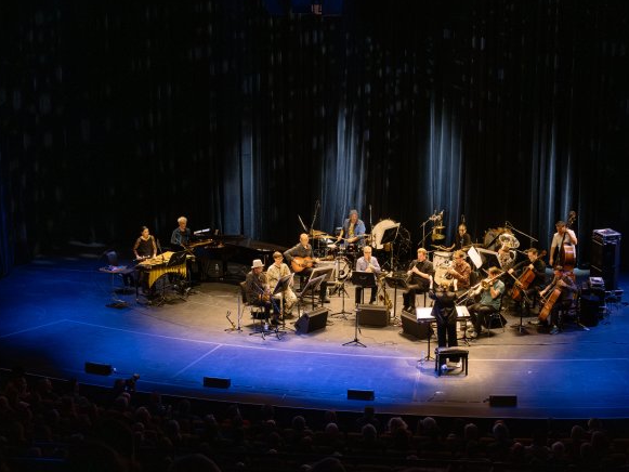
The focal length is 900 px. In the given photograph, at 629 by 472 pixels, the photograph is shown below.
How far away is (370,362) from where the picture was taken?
1235 cm

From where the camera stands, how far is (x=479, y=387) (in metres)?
11.4

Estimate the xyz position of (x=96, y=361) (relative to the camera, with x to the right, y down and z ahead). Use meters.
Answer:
(-2.97, 1.71, 12.26)

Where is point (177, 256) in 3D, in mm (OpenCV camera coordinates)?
(-2431, 354, 15875)

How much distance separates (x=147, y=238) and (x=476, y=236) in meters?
7.14

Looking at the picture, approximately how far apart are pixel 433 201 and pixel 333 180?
222 centimetres

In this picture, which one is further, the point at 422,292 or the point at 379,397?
the point at 422,292

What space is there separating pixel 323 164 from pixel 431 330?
25.2 ft

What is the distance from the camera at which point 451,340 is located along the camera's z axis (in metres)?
12.5

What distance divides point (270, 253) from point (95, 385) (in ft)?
20.2

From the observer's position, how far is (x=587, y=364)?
12267 millimetres

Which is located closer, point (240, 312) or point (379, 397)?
point (379, 397)

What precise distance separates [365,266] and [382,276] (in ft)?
1.93

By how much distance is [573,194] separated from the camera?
18.6 meters

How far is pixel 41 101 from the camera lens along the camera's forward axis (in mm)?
19087

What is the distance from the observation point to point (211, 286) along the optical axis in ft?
56.0

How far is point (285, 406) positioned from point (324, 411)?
0.57 meters

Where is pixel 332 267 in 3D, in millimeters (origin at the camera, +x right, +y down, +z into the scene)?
(307, 533, 15019)

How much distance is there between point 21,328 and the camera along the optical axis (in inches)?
550

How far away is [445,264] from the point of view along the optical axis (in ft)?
46.7
